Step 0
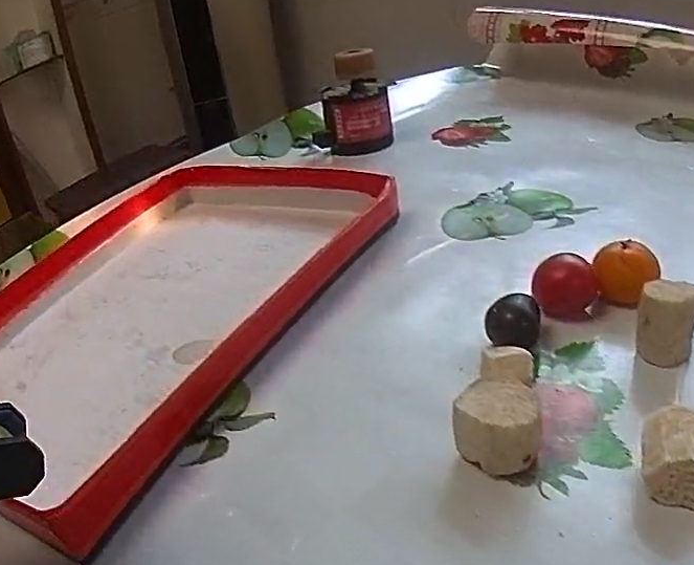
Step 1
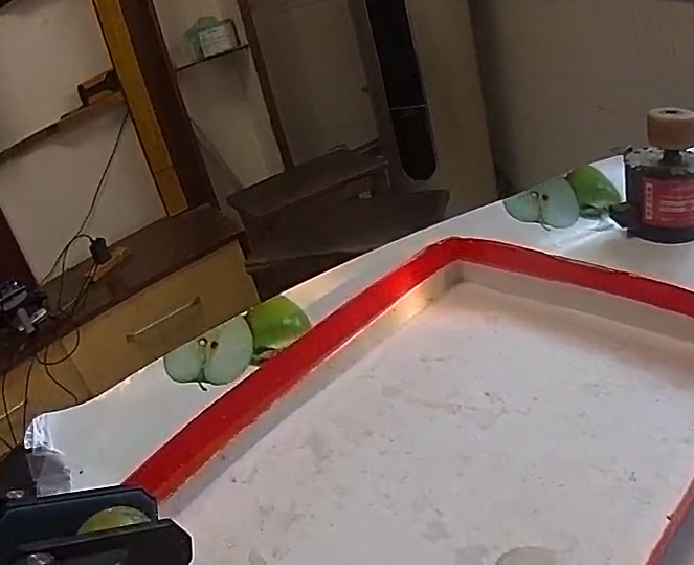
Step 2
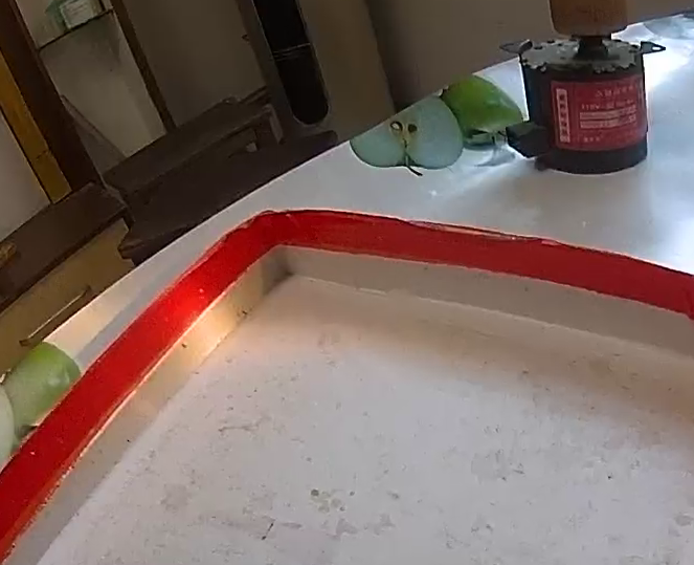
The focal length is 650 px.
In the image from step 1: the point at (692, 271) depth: 37.0 centimetres
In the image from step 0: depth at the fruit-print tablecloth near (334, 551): 21.4 centimetres
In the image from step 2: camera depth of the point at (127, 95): 190.6 centimetres
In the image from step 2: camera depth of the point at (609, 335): 19.2 centimetres
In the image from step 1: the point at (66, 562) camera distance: 15.5 centimetres
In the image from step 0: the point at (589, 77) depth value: 67.4 centimetres
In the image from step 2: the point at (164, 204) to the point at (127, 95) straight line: 89.8 centimetres
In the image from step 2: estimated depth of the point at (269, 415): 20.9 centimetres
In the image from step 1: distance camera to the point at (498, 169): 235.5 centimetres
